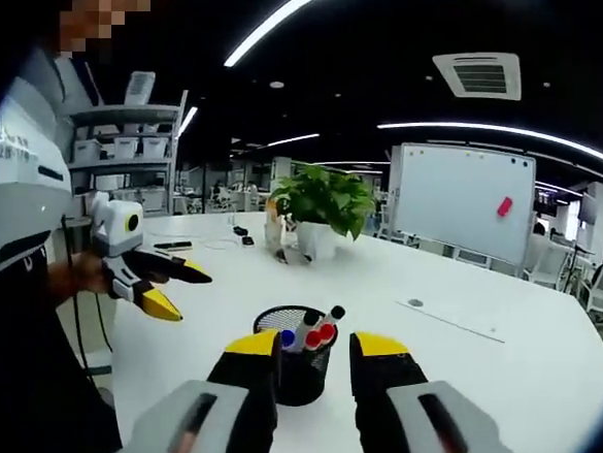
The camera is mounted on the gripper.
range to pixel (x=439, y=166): 113.4 cm
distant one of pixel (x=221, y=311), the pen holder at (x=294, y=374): pixel (x=221, y=311)
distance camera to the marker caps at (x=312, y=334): 17.0 cm
